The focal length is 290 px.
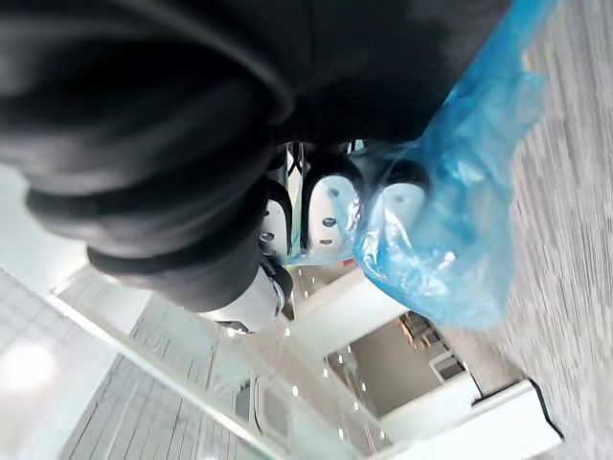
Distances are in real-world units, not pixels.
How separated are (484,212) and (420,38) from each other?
0.043 meters

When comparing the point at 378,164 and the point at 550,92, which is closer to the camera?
the point at 378,164

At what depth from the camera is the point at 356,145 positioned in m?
0.071

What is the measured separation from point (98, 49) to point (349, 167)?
52 mm

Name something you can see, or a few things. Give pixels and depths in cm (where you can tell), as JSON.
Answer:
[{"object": "blue bag", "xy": [451, 240], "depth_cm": 7.2}, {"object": "glass panel", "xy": [172, 383]}]

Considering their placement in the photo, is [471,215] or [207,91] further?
[471,215]

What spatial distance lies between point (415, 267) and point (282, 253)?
0.123 feet

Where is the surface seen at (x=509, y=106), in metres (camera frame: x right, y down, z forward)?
(0.047, -0.030, 0.064)

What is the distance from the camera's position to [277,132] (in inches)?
2.48

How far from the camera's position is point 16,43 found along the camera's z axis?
0.033 meters

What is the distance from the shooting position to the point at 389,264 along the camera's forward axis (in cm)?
7.9

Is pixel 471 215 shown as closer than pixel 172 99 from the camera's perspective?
No

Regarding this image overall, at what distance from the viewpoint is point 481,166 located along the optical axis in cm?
6.9

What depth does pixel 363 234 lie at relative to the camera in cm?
8.1

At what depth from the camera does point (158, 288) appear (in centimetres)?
5.7

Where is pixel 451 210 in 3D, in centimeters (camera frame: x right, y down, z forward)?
(3.7, -0.8, 7.1)

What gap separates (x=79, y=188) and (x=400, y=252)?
70mm

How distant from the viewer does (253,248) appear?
0.060 m
